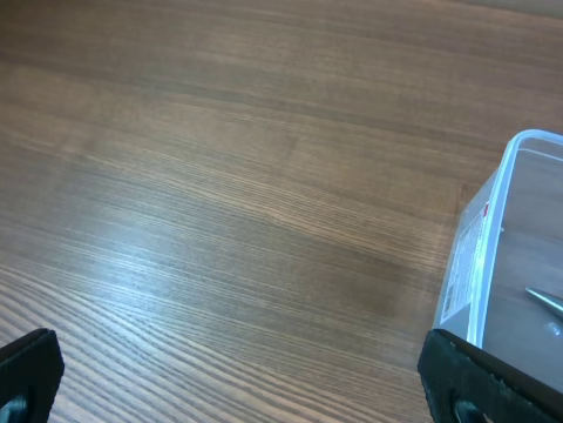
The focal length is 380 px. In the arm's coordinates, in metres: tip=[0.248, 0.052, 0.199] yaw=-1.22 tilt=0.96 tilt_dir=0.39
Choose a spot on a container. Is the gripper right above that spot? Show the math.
Container: pixel (537, 235)
Spot straight below the gripper: (254, 395)
Offset right in the picture ≈ 0.251 m
Offset up in the picture ≈ 0.129 m
Picture right, in the arm's axes = (cos(yaw), sin(yaw)) = (cos(-1.22), sin(-1.22)) = (0.344, -0.939)
Picture up, in the arm's axes = (-sin(yaw), cos(yaw)) = (0.939, 0.344)
Move = offset right * picture right + offset up * picture up = 0.251 * (0.344, -0.939) + 0.129 * (0.939, 0.344) = (0.207, -0.191) m
New position = tip + move = (0.248, 0.052) + (0.207, -0.191) = (0.455, -0.139) m
Distance to move = sqrt(0.207^2 + (-0.191)^2) = 0.282 m
Lined up (within 0.02 m)? 0.282 >= 0.02, so no
